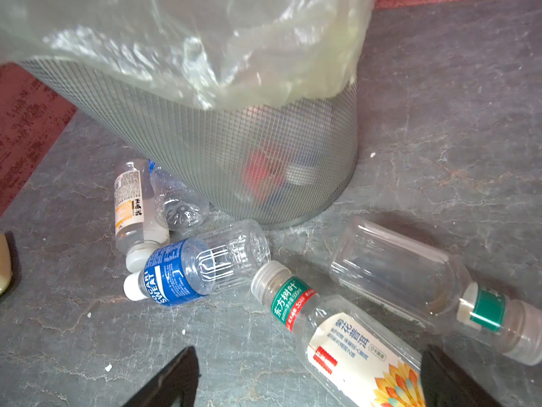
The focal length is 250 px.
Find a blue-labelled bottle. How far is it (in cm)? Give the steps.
Location: (214, 262)
Endpoints: (186, 239), (205, 295)
Apparent size = √((205 - 186)² + (295 - 239)²) = 59 px
Physical size ≈ 5.9 cm
Distance from the camera = focal length · physical size / apparent size = 250 · 5.9 / 59 = 25.0 cm
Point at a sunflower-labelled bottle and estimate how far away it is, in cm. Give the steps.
Location: (361, 361)
Endpoints: (322, 382), (380, 324)
Apparent size = √((380 - 322)² + (382 - 324)²) = 82 px
Physical size ≈ 6.0 cm
Distance from the camera = focal length · physical size / apparent size = 250 · 6.0 / 82 = 18.3 cm
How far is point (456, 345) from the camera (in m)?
0.22
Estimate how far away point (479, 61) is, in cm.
33.2
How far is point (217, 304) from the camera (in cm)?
29.4
